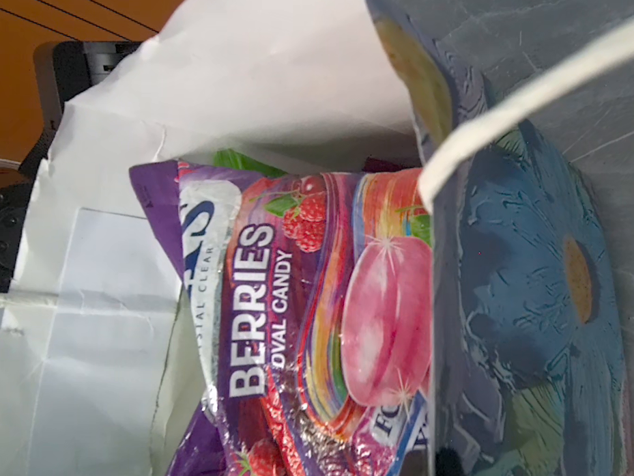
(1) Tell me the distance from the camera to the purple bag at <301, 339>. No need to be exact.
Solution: 15cm
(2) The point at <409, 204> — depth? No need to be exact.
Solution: 14cm
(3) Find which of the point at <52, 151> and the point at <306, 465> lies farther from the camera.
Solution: The point at <52, 151>
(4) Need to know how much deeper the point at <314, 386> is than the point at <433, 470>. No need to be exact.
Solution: 7cm
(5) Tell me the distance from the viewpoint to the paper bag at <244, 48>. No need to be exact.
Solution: 16cm
